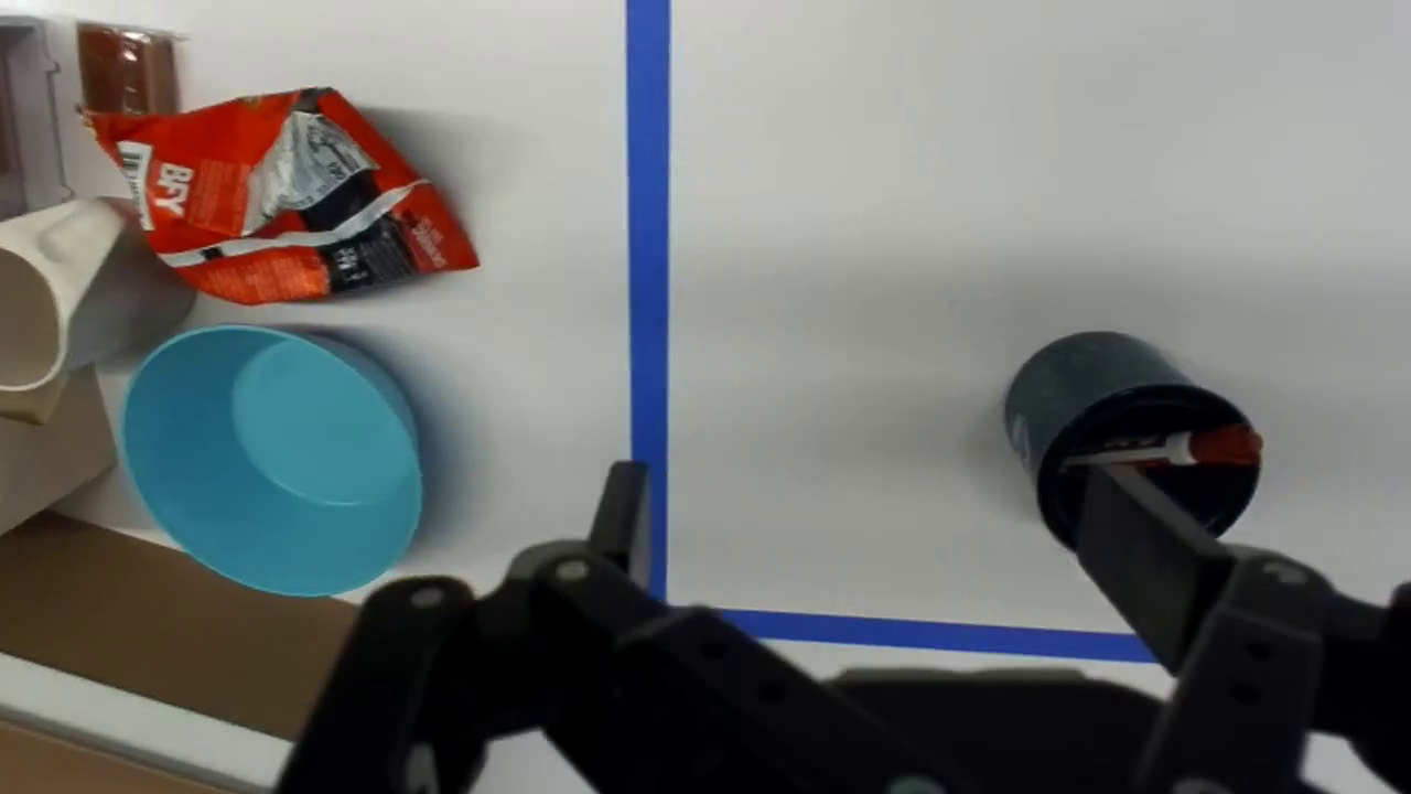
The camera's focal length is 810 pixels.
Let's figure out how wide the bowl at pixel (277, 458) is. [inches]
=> 7.0
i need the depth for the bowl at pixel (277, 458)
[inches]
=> 21.1
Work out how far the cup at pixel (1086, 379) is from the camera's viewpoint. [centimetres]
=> 41.4
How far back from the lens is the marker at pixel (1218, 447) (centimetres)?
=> 38.7
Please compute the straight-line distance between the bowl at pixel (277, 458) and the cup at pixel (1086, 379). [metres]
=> 0.497
